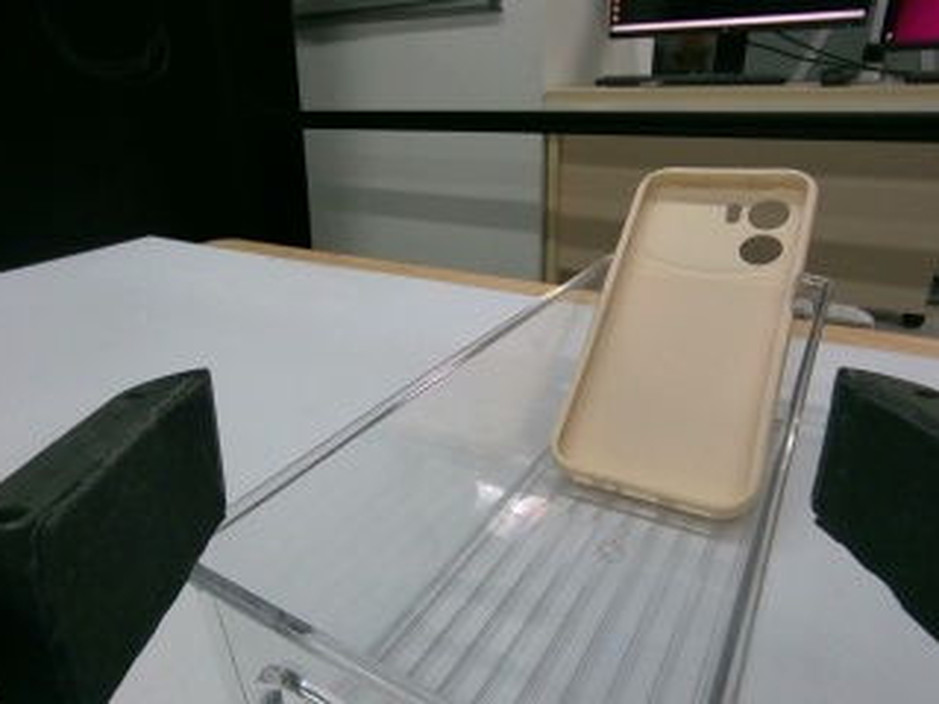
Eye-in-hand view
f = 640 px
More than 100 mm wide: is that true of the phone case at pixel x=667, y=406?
no
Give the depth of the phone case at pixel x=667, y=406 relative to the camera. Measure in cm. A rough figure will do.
26 cm from the camera.
